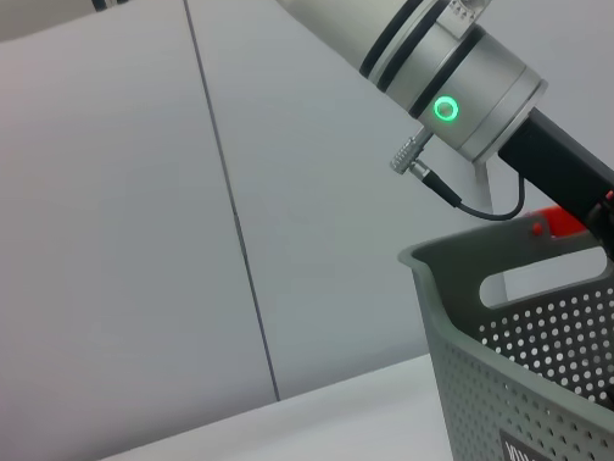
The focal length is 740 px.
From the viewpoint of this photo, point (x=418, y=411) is 71.7 cm away.
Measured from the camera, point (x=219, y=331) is 82.5 cm away.
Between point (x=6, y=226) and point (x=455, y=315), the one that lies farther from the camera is point (x=6, y=226).
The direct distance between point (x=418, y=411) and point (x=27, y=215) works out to 43.7 cm.
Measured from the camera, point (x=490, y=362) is 38.3 cm away.
